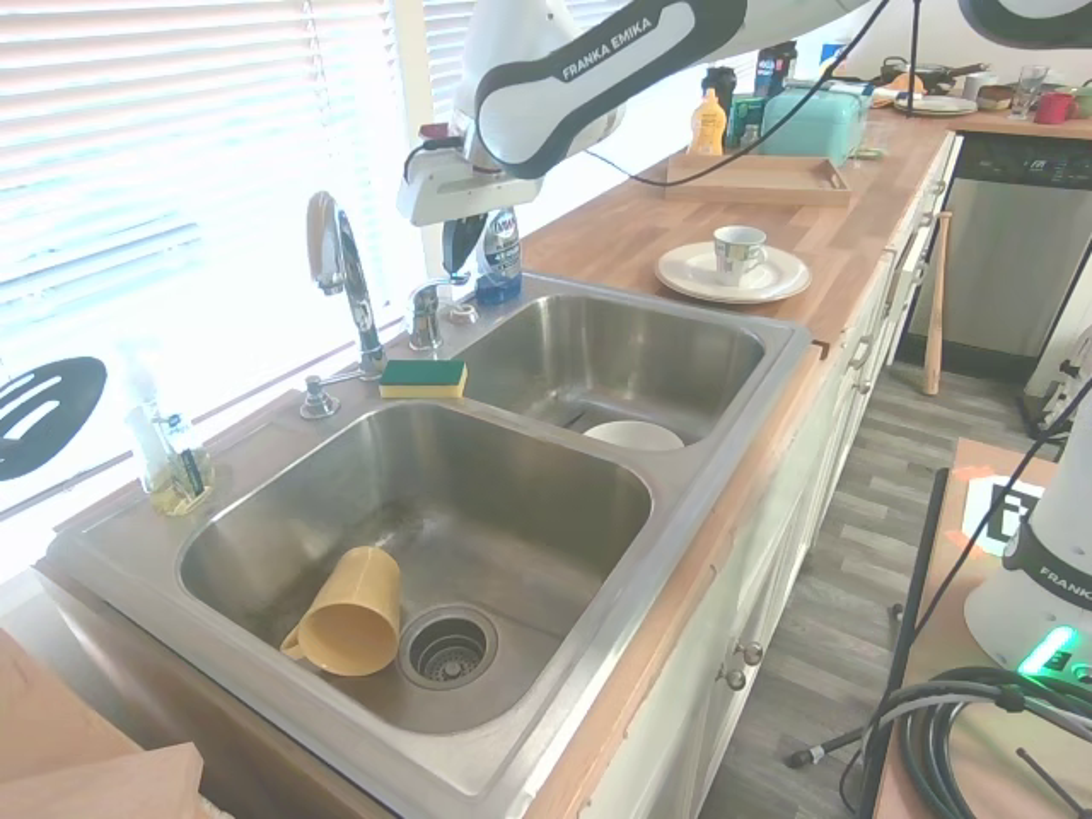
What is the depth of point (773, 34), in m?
0.534
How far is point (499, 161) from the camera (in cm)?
62.6
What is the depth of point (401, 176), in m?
0.736
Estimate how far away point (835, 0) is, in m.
0.510
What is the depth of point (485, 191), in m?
0.798
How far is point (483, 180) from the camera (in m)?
0.786
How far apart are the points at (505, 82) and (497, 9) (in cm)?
11.0
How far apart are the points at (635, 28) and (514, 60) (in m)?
0.175
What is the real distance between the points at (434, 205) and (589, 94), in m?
0.255
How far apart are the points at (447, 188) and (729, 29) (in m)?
0.351
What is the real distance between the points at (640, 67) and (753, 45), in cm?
9.2
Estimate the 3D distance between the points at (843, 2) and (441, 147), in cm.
39.9
